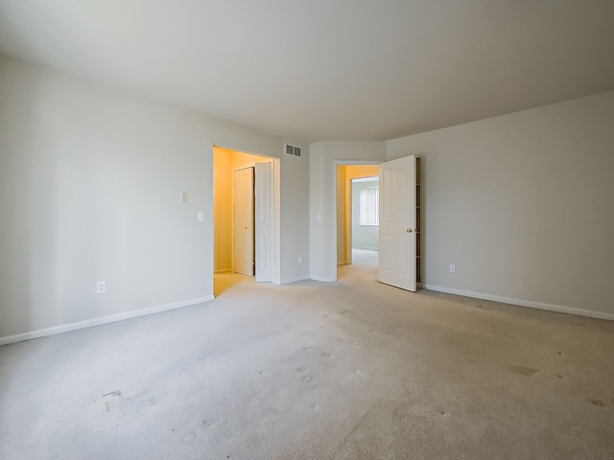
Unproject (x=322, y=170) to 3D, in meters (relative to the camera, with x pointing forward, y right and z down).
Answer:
(4.81, 0.28, -1.05)

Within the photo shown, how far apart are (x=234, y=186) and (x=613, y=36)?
5188 millimetres

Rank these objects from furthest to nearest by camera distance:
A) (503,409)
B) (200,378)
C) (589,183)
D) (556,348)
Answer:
(589,183) > (556,348) > (200,378) > (503,409)

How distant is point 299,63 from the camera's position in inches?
94.9

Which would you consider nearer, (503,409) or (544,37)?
(503,409)

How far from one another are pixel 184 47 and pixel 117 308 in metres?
2.63

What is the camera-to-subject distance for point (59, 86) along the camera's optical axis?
2582 millimetres

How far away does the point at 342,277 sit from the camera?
5.17m

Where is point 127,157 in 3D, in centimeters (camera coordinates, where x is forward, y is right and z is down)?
(296, -195, -78)

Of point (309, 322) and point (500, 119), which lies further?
point (500, 119)

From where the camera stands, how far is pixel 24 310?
2.43 m

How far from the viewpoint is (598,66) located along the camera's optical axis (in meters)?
2.47

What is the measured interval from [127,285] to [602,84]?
541 cm

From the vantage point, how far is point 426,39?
2.09 meters

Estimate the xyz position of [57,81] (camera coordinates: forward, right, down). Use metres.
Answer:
(2.57, -2.35, -1.39)

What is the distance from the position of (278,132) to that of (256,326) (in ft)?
9.66

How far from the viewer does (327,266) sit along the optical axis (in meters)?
4.84

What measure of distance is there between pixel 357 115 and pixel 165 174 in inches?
98.8

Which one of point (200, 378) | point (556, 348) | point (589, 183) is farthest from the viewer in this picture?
point (589, 183)

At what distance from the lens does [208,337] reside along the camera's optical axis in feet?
8.16

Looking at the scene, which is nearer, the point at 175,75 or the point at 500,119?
the point at 175,75

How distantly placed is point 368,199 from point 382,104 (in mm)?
6900

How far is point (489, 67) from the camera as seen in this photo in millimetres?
2467
